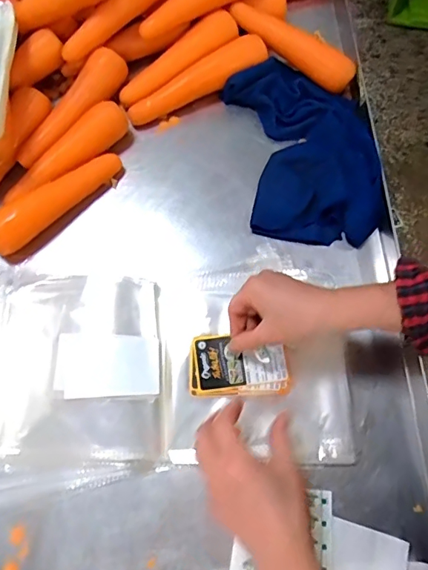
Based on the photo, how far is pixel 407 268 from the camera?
413 mm

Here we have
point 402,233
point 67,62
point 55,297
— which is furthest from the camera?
point 402,233

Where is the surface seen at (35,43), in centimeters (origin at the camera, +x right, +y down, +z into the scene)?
(-23.4, -31.7, 62.1)

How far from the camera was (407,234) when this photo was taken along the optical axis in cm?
161.3

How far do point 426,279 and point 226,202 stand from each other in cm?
28.3

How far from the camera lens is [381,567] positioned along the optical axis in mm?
464

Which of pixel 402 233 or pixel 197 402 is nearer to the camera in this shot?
pixel 197 402

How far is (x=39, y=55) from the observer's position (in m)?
0.622

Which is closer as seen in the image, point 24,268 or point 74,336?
point 74,336

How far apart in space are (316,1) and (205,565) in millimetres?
785

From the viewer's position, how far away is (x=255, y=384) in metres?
0.515

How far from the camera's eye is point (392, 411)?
1.704 feet

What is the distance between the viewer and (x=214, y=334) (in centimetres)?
53.1

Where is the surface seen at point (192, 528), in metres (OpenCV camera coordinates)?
(-0.022, 0.251, 0.489)

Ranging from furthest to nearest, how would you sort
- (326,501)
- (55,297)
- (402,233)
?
(402,233) → (55,297) → (326,501)

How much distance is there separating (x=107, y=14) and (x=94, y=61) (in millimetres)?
60

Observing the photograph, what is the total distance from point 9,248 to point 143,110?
9.89 inches

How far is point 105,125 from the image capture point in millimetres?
609

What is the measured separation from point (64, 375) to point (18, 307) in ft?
0.355

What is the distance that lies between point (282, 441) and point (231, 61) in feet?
1.636

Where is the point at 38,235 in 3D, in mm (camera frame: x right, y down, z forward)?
(-221, -63, 598)

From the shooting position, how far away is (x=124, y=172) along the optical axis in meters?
0.632

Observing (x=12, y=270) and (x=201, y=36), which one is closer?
(x=12, y=270)
